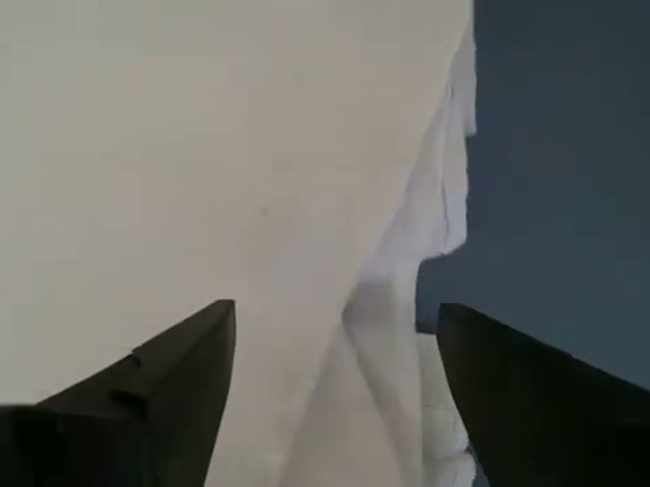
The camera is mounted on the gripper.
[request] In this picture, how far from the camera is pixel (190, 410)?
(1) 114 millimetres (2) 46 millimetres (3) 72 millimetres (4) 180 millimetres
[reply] (3) 72 millimetres
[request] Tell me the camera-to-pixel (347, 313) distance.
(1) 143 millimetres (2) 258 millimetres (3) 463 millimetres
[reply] (1) 143 millimetres
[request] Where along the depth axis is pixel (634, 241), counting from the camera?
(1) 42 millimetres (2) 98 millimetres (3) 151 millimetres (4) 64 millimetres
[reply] (3) 151 millimetres
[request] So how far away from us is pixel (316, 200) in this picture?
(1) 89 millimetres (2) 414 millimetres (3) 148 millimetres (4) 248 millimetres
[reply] (3) 148 millimetres
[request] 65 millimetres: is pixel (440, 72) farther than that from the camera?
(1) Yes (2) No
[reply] (1) Yes
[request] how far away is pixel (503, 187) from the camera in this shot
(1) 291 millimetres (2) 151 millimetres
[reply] (2) 151 millimetres
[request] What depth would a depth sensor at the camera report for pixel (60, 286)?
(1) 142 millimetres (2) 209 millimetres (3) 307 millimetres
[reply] (1) 142 millimetres
